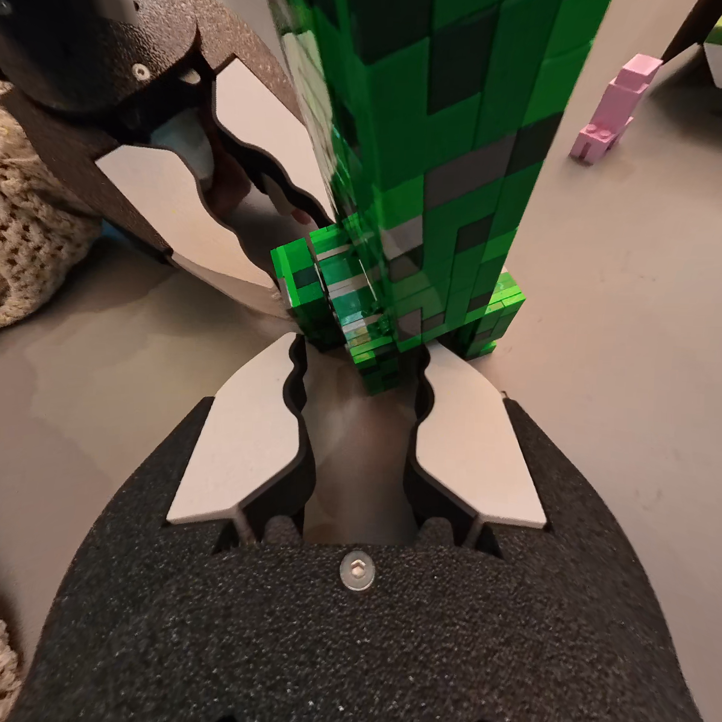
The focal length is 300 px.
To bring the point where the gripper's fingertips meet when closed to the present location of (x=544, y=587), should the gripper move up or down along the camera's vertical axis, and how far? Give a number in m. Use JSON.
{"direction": "down", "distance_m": 0.048}

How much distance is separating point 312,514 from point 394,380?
7.2 centimetres

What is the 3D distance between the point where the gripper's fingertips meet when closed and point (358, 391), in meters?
0.03

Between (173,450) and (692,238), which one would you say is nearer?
(173,450)

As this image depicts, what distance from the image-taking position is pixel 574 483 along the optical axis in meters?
0.07

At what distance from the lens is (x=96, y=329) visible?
19.6cm

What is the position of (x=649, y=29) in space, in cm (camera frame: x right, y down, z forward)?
(19.9, -22.9, 20.9)

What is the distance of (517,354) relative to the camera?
0.486 feet

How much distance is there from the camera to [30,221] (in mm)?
175

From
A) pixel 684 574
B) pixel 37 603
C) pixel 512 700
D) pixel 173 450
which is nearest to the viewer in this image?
pixel 512 700

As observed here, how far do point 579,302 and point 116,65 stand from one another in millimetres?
219

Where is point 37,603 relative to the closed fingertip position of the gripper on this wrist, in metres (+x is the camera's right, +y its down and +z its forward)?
(-0.154, 0.125, 0.000)

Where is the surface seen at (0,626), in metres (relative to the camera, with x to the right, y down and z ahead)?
(-0.159, 0.117, 0.134)

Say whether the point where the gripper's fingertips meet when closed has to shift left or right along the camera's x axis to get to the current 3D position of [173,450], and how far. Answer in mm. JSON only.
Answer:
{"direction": "left", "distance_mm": 46}

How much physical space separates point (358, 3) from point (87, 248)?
9.96 inches

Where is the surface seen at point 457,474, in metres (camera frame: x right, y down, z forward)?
(0.022, 0.026, 0.069)

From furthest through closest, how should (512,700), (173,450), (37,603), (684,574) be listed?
1. (37,603)
2. (684,574)
3. (173,450)
4. (512,700)

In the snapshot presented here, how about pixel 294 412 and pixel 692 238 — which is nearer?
pixel 294 412

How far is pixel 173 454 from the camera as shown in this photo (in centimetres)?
7.3

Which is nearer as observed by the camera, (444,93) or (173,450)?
(444,93)

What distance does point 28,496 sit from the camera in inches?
6.43

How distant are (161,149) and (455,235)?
0.418 feet

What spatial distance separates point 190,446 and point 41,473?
167 mm

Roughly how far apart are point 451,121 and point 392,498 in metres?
0.13

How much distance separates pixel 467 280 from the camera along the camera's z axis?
0.08 meters

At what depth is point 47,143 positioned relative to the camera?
0.364 ft

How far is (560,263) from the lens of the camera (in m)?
0.16
